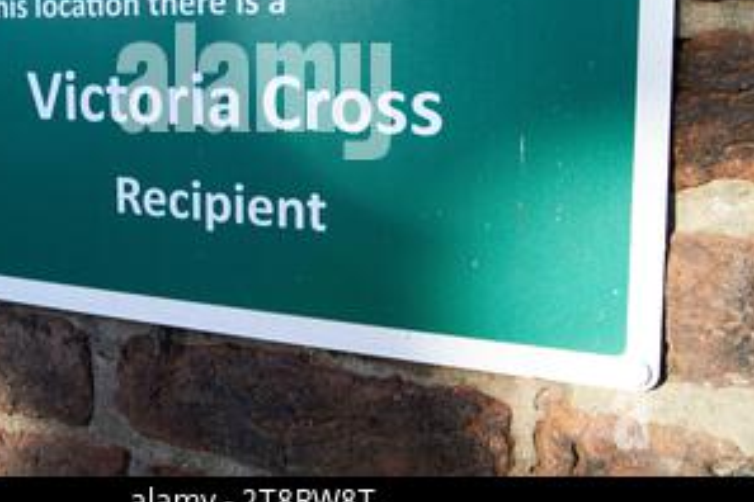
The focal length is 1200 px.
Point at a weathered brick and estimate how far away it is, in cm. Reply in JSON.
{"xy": [305, 411], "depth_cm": 55.2}
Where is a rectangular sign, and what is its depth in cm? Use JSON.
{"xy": [313, 117], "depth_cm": 51.1}
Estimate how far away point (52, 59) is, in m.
0.556
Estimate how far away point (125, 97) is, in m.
0.544
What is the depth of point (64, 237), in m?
0.567
